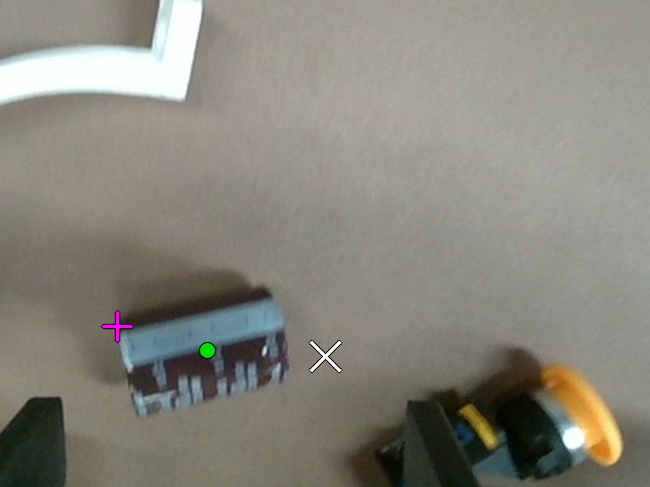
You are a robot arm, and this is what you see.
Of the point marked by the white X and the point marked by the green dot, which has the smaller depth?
The point marked by the green dot is nearer the lens.
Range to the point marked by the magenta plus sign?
I'd estimate 201 millimeters.
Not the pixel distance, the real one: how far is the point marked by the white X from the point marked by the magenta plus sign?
They're about 69 millimeters apart.
